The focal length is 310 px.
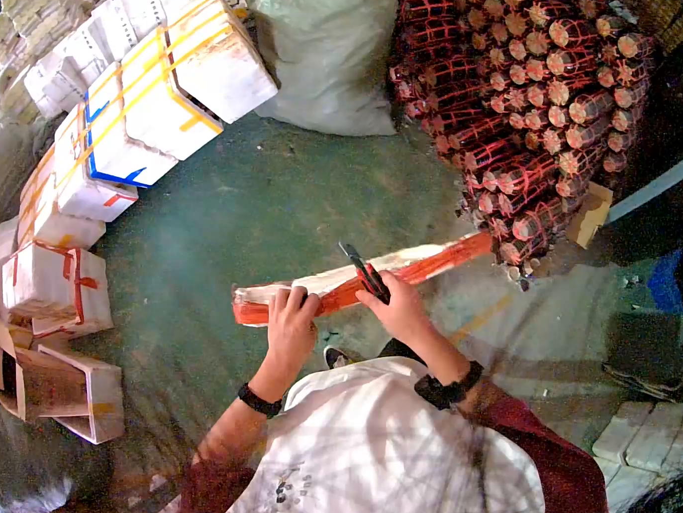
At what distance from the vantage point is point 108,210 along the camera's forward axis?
4.690ft

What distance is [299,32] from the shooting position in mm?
1125

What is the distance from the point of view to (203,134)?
53.48 inches

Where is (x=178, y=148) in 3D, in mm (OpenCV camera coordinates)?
(-845, -535, 1342)

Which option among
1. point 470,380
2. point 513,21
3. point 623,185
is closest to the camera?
point 470,380

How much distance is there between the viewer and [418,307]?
0.47m

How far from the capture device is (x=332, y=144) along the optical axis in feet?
6.10

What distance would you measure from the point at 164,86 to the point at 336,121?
102.2cm

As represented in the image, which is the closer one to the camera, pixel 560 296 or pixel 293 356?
pixel 293 356

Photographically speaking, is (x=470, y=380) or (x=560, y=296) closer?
(x=470, y=380)

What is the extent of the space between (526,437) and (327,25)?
1.54 meters

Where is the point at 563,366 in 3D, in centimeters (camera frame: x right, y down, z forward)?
(138.2, 72.9, 146.4)

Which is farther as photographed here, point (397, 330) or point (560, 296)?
point (560, 296)

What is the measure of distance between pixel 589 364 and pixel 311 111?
7.908 feet

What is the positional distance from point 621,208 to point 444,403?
2057mm

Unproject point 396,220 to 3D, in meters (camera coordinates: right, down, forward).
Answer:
(0.315, -0.202, 1.722)

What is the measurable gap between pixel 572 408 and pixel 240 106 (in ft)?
8.47

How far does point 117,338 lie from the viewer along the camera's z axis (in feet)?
4.51

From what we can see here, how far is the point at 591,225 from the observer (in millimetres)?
1516

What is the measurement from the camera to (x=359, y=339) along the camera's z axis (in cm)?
157.9

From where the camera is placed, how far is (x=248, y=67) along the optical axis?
109.2 centimetres

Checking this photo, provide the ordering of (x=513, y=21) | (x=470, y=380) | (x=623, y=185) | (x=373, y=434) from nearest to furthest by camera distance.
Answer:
1. (x=373, y=434)
2. (x=470, y=380)
3. (x=513, y=21)
4. (x=623, y=185)

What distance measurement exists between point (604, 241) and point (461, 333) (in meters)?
1.25
